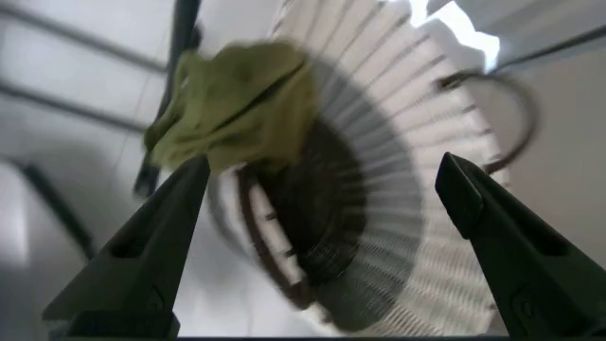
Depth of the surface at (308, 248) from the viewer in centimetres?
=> It's about 74.3 centimeters away.
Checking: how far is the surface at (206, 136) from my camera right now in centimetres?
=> Its depth is about 26.2 centimeters.
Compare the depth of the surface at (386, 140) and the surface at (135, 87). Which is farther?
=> The more distant is the surface at (135, 87).
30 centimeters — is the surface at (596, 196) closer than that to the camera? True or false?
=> false
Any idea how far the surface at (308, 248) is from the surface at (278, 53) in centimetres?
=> They're about 56.8 centimeters apart.
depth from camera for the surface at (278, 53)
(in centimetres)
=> It's 25.3 centimeters away.
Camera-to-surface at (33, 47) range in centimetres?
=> Maybe 58.3 centimeters.
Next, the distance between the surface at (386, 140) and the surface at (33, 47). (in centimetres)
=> Looks like 69.2 centimeters.
